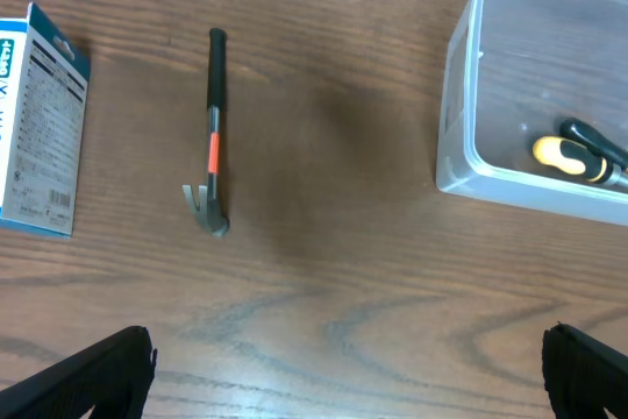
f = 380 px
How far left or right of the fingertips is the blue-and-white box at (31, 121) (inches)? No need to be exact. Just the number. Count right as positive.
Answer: -9
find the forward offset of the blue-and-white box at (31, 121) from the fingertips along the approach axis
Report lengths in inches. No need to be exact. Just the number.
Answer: 7
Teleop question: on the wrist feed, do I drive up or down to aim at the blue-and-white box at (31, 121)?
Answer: up
